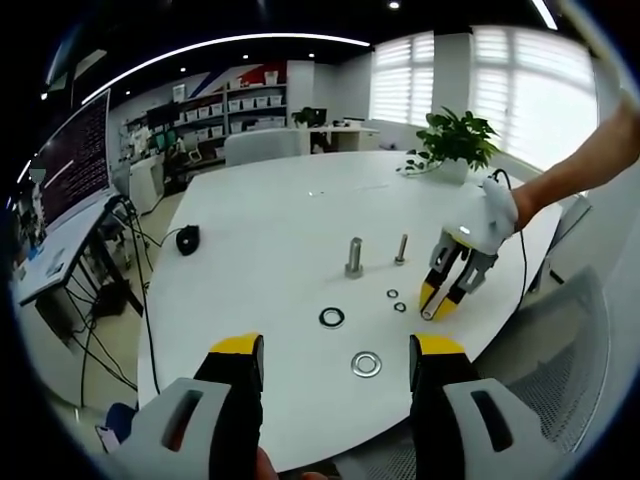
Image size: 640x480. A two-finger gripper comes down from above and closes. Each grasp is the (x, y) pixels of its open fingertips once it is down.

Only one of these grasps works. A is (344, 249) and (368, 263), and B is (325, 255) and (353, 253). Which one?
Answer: A

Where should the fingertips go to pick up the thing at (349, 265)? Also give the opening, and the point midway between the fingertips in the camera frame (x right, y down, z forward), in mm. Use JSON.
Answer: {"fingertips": [[341, 258], [368, 255]], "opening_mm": 46, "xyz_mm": [40, 21, 340]}

